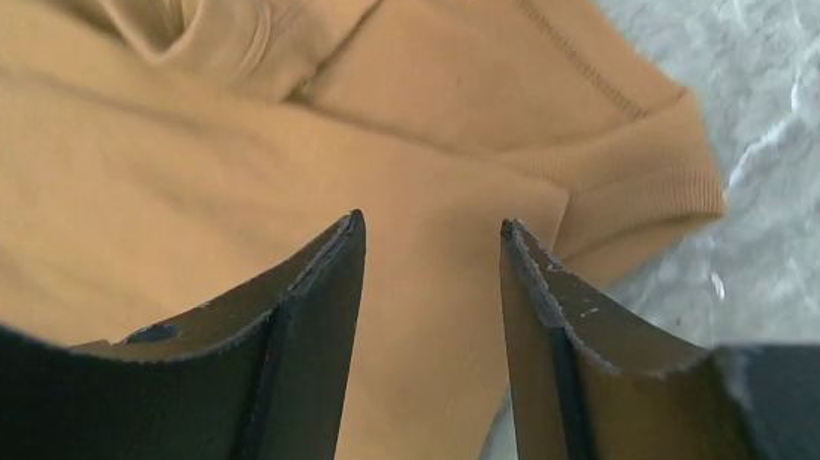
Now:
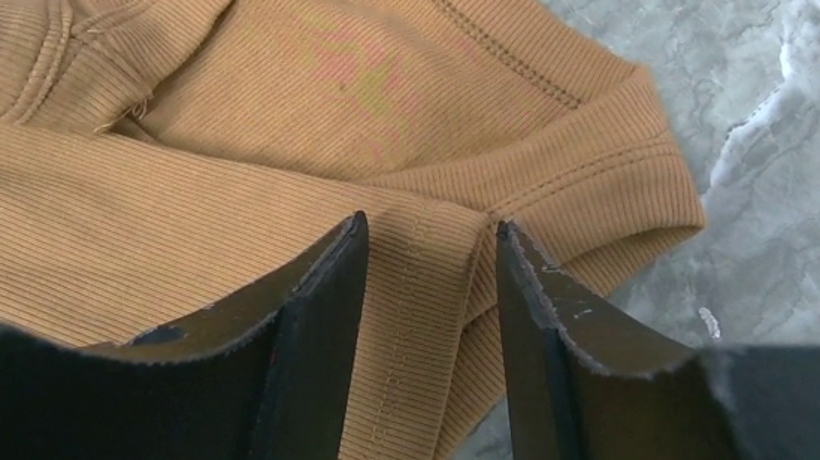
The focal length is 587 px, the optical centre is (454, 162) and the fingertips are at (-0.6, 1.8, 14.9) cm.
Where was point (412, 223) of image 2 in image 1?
[516, 193]
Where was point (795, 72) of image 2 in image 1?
[800, 106]
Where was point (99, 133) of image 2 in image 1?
[278, 100]
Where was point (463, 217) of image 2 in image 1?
[552, 193]
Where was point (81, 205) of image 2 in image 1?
[258, 154]
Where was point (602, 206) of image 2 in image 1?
[653, 194]
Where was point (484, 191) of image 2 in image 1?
[566, 175]
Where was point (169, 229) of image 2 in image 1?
[324, 180]
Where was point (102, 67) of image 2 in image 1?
[289, 51]
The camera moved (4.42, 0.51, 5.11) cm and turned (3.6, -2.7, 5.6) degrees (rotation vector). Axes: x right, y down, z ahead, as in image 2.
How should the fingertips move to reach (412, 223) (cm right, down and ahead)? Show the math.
In image 1: (516, 193)
Lens distortion: small
With the camera's turn undone = (516, 193) rotated by (-3.6, 2.7, -5.6) degrees = (549, 223)
Parallax in x = 549 - 412 = 137 px
Pixels from centre = 549 - 454 = 95 px
Depth = (focal length × move right - pixels from centre × move ahead) / parallax = (587 × 4.42 - 95 × 5.11) / 137 = (2594.54 - 485.45) / 137 = 2109.09 / 137 = 15.4 cm
Right of the camera = (x - centre x) × depth / focal length = (412 - 454) × 15.4 / 587 = -1.1 cm
Down from the camera = (y - centre y) × depth / focal length = (223 - 162) × 15.4 / 587 = 1.6 cm
Offset = (right, down, depth) - fingertips = (-1.1, 1.6, 15.4) - (-0.6, 1.8, 14.9) = (-0.5, -0.2, 0.5) cm
Would closing now pinch that exact spot? yes
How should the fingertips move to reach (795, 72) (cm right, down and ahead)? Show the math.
In image 1: (800, 106)
Lens distortion: small
With the camera's turn undone = (800, 106) rotated by (-3.6, 2.7, -5.6) degrees = (831, 106)
Parallax in x = 831 - 795 = 36 px
Pixels from centre = 831 - 454 = 377 px
Depth = (focal length × move right - pixels from centre × move ahead) / parallax = (587 × 4.42 - 377 × 5.11) / 36 = (2594.54 - 1926.47) / 36 = 668.07 / 36 = 18.6 cm
Right of the camera = (x - centre x) × depth / focal length = (795 - 454) × 18.6 / 587 = 10.8 cm
Down from the camera = (y - centre y) × depth / focal length = (72 - 162) × 18.6 / 587 = -2.9 cm
Offset = (right, down, depth) - fingertips = (10.8, -2.9, 18.6) - (-0.6, 1.8, 14.9) = (11.4, -4.7, 3.7) cm
Would closing now pinch that exact spot? no
